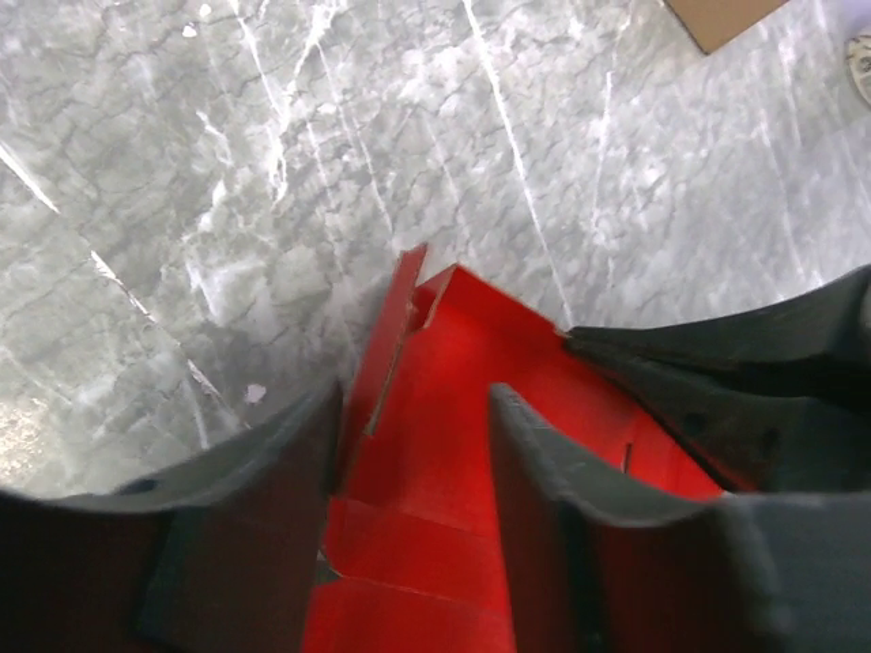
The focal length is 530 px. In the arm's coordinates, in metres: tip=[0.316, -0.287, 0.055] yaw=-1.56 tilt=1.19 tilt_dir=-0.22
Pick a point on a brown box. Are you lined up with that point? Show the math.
Brown box: pixel (715, 21)
Going straight down, the gripper lands at: (388, 398)
Gap right in the image ~ 0.206 m
Gap up in the image ~ 0.239 m
Image right, in the arm's axes = (cos(yaw), sin(yaw)) = (cos(-1.56), sin(-1.56)) = (0.011, -1.000)
Image up, in the arm's axes = (-sin(yaw), cos(yaw)) = (1.000, 0.011)
Move = gap right * image right + gap up * image up = 0.206 * (0.011, -1.000) + 0.239 * (1.000, 0.011) = (0.241, -0.203) m
Goal = tip + move = (0.316, -0.287) + (0.241, -0.203) = (0.557, -0.490) m
Length of the move = sqrt(0.241**2 + (-0.203)**2) = 0.315 m
Lined up (within 0.02 m)? 0.315 >= 0.02, so no
